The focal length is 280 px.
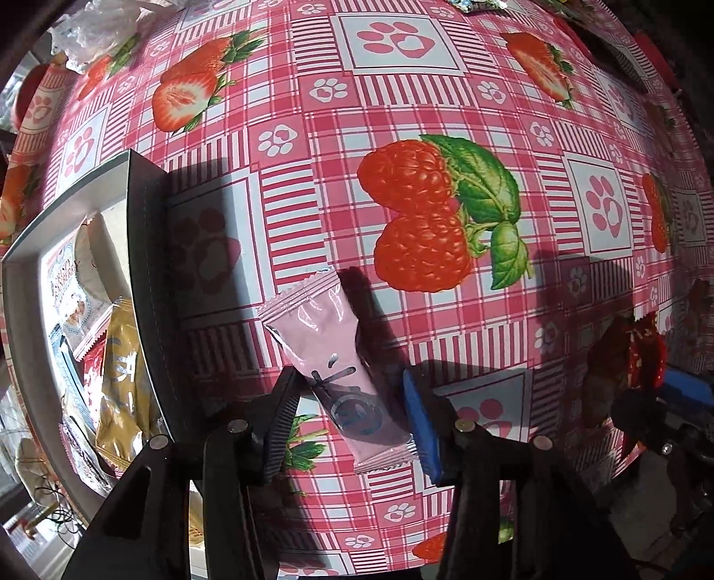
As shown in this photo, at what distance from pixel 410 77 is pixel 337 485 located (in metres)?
0.228

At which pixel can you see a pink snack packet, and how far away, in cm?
(332, 357), 10.6 cm

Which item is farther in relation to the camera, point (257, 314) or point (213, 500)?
point (257, 314)

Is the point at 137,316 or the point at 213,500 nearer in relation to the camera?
the point at 213,500

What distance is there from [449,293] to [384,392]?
0.053 meters

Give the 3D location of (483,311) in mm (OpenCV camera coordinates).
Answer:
(64, 4, 121)

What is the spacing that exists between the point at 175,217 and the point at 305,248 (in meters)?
0.074

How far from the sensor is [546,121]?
0.112 m

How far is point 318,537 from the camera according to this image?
0.132 m

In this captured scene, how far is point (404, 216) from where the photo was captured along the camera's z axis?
0.385 ft

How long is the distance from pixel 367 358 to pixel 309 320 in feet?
0.095

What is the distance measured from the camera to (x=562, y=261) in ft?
0.392

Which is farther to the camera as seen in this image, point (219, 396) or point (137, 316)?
point (219, 396)

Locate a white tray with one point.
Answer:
(26, 277)

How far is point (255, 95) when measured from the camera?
109 mm

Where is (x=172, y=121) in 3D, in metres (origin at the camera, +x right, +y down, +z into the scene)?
(-0.107, -0.109, 0.111)

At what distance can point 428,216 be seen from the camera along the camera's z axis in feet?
0.386

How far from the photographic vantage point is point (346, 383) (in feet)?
0.347

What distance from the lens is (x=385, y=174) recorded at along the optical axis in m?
0.115
